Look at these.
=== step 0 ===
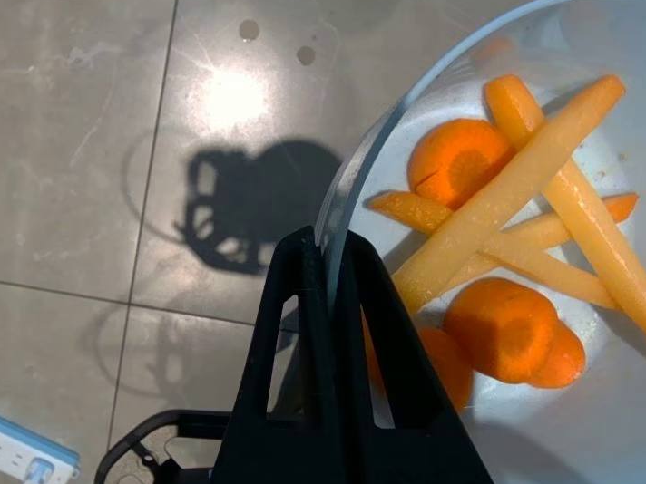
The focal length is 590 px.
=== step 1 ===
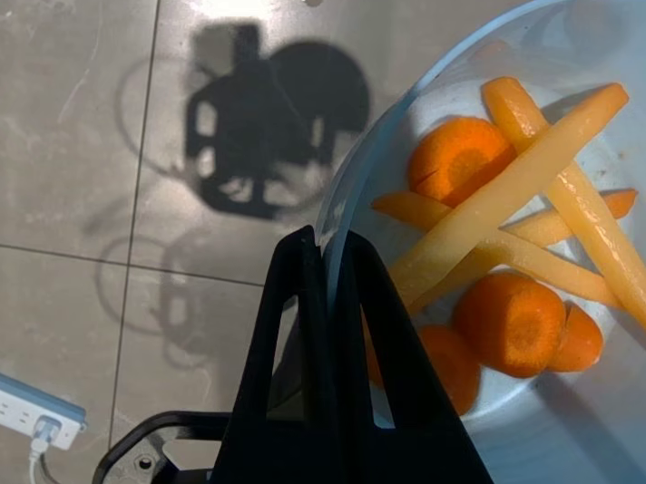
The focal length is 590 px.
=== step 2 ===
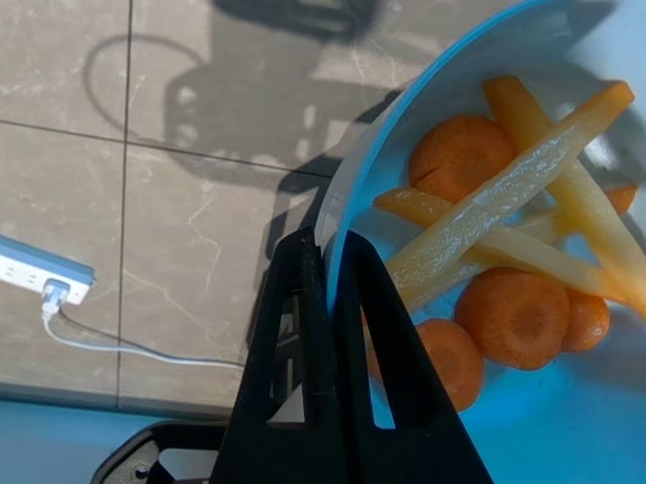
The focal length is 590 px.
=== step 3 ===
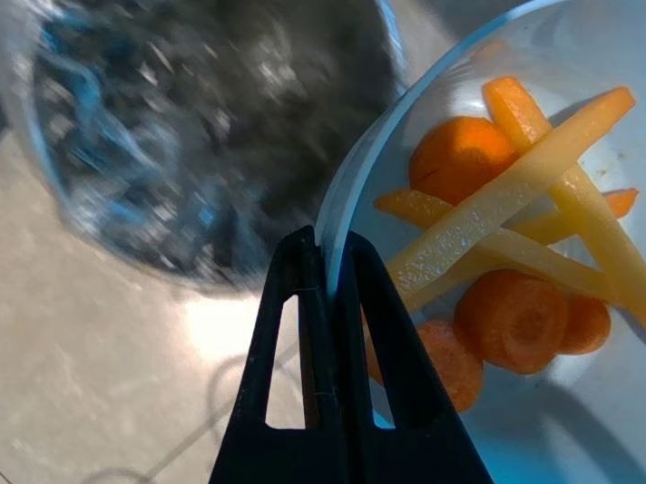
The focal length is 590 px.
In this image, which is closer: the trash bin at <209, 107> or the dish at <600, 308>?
Should be the dish.
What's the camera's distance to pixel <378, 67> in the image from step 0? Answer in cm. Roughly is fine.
It's about 77 cm away.
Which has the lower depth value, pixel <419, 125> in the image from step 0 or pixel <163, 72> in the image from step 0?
Pixel <419, 125> in the image from step 0 is nearer.
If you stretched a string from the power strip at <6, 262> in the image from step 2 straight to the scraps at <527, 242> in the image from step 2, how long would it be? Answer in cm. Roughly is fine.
Approximately 75 cm.
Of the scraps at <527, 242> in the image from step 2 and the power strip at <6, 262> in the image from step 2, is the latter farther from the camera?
yep
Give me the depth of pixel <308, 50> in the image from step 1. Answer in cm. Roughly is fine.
Looks like 69 cm.
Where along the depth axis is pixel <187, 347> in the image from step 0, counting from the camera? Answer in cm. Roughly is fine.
Depth: 79 cm.
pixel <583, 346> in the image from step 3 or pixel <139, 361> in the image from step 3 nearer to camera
It's pixel <583, 346> in the image from step 3.
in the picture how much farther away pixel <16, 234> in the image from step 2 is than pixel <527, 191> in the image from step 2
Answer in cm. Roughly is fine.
by 60 cm
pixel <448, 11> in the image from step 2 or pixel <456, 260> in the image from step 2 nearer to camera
Pretty sure it's pixel <456, 260> in the image from step 2.
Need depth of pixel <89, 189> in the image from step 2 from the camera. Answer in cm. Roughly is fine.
Roughly 70 cm from the viewpoint.
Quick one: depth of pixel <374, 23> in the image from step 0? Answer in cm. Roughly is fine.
Approximately 76 cm.
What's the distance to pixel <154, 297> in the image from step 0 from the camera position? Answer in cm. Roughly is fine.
77 cm from the camera.
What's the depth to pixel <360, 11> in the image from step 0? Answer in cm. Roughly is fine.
I'd say 75 cm.
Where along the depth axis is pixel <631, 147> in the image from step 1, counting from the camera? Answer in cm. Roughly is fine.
Roughly 18 cm.
